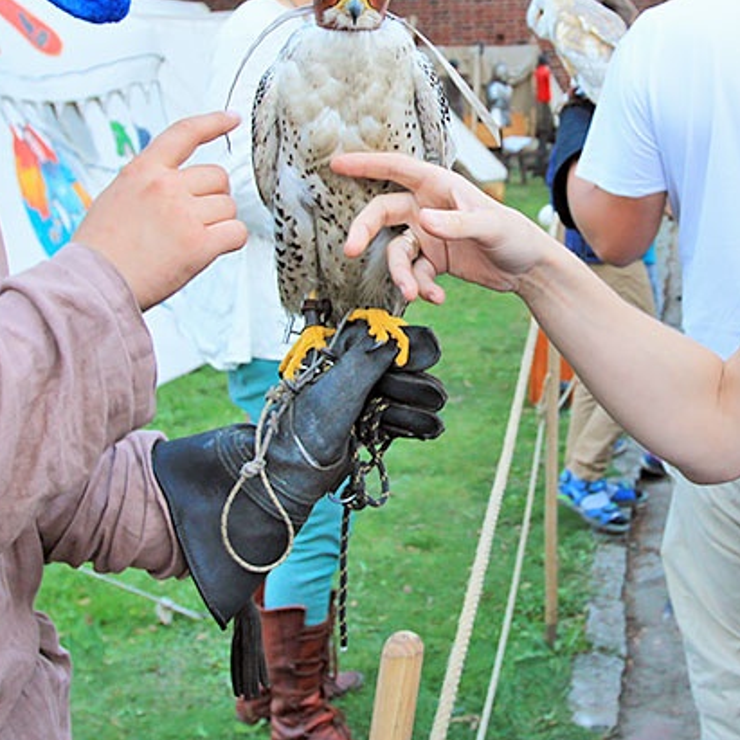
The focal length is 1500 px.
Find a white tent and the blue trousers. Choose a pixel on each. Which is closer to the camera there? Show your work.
White tent: at (53, 98), depth ≈ 481.3 cm
Blue trousers: at (315, 530), depth ≈ 260.9 cm
Compare the depths: 260.9 < 481.3
Closer to the camera: blue trousers
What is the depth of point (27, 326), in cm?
128.3
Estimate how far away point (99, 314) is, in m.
1.311
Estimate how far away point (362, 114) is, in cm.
168.0
